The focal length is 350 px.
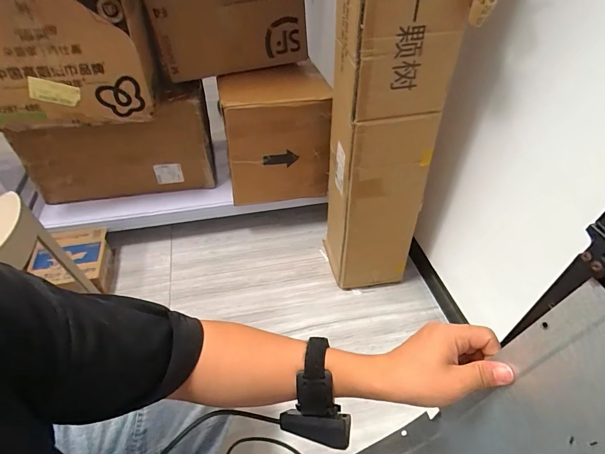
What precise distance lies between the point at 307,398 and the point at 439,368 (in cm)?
12.9

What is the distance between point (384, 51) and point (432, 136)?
0.225 meters

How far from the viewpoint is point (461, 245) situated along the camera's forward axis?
1011 millimetres

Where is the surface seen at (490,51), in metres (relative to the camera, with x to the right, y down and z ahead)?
(0.356, -0.332, 0.668)

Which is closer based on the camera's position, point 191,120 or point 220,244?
point 191,120

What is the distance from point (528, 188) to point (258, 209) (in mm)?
752

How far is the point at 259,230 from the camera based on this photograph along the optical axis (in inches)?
48.55

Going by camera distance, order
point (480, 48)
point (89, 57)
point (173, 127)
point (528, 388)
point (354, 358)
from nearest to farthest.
point (528, 388) → point (354, 358) → point (480, 48) → point (89, 57) → point (173, 127)

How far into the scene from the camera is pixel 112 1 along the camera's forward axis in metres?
0.704

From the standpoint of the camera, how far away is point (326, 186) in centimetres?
111.5

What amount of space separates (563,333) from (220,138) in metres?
1.695

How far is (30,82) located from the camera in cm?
77.2

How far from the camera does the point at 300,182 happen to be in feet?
3.571

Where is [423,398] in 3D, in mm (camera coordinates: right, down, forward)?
(108, 153, 315)

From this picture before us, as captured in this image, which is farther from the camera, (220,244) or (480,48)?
(220,244)

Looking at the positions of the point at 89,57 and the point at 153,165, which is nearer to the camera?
the point at 89,57

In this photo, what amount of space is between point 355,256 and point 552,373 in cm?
72.6

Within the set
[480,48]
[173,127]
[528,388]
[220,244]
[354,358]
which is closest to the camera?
[528,388]

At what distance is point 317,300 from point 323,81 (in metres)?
0.638

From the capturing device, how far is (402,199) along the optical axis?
863 millimetres

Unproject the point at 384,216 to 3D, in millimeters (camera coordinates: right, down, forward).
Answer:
(212, -27, 904)

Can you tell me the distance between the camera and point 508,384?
0.992 ft

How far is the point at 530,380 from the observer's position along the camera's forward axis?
0.944 feet
